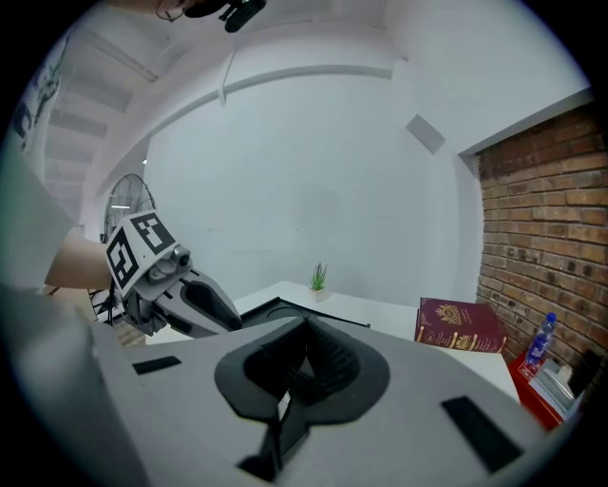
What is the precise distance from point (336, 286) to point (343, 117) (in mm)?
1153

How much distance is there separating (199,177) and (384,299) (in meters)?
1.68

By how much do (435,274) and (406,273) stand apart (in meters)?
0.25

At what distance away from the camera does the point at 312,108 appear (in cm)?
80.4

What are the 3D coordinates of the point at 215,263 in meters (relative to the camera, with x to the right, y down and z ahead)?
(-0.691, 0.162, 1.004)

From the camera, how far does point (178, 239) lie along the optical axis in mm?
1053

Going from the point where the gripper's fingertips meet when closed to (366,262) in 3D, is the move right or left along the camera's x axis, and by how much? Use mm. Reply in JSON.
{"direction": "right", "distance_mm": 395}

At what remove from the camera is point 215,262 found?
100.3cm

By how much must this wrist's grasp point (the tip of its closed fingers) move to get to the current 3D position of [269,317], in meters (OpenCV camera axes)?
(-0.081, 0.133, 0.225)

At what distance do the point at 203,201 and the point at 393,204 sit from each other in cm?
137.0

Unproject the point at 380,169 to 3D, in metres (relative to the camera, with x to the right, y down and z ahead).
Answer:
(0.484, -0.466, 0.793)

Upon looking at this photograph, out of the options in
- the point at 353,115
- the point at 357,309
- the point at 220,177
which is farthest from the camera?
the point at 220,177

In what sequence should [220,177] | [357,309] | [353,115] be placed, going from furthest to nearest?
1. [220,177]
2. [353,115]
3. [357,309]

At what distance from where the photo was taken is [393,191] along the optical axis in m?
0.80

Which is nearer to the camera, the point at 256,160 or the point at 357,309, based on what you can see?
the point at 357,309

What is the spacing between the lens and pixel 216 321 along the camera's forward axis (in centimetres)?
15.9

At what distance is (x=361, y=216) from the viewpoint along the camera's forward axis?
836mm

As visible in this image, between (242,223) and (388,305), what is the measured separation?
0.96 meters

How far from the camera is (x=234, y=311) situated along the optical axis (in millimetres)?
202

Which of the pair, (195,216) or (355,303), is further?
(195,216)

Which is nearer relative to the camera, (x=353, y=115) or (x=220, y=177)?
(x=353, y=115)

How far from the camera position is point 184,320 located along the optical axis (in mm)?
125

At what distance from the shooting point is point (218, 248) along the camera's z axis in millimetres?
990

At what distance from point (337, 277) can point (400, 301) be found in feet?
1.60

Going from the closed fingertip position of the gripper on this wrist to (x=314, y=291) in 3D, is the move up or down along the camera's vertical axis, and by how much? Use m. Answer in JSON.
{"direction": "down", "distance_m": 0.135}

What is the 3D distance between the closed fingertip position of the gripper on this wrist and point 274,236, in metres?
0.84

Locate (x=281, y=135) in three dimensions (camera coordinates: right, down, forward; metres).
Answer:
(-0.157, -0.743, 0.851)
